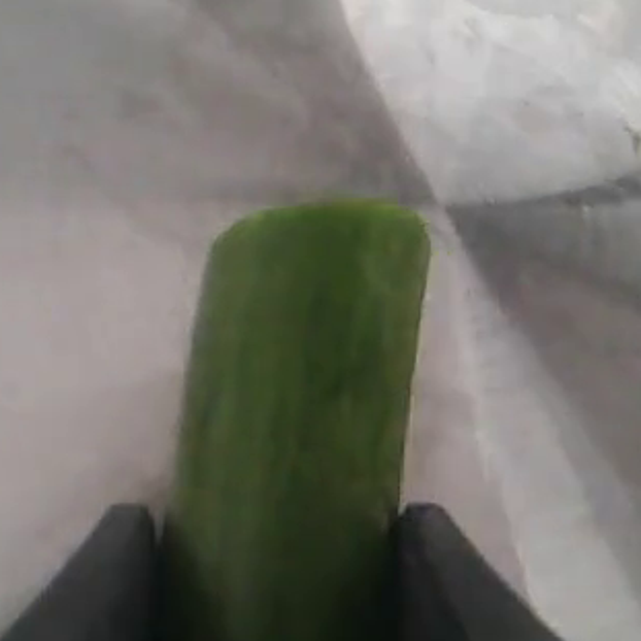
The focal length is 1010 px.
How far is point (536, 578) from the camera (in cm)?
14.3
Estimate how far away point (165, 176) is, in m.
0.15
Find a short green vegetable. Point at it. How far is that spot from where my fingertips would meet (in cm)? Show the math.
Where the fingertips would meet: at (276, 579), depth ≈ 12.0 cm
Short green vegetable: at (277, 623), depth ≈ 10.1 cm
Ahead = object depth - fingertip depth = 10.1 - 12.0 = -1.9 cm
Right of the fingertips ≈ 0.0 cm
Down from the fingertips ≈ -0.1 cm
Total distance = √(ahead² + right² + down²) = √((-1.9)² + 0.0² + (-0.1)²) = 1.9 cm
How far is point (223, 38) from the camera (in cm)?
15.8
